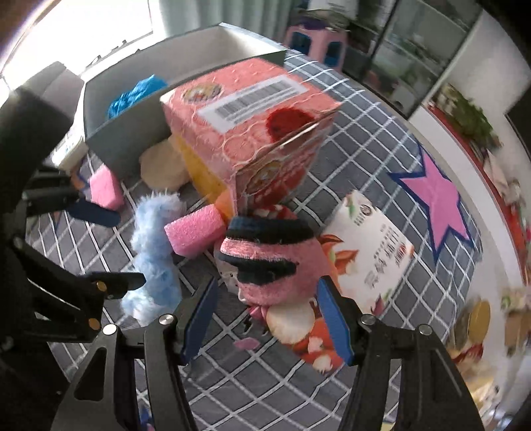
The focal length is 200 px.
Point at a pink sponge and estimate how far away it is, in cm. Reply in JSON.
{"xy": [192, 232], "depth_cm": 15.0}
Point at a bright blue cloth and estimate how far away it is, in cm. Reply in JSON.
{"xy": [152, 84], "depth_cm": 19.0}
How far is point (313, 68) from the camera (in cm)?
32.7
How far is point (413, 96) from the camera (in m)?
0.909
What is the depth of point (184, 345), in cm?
6.2
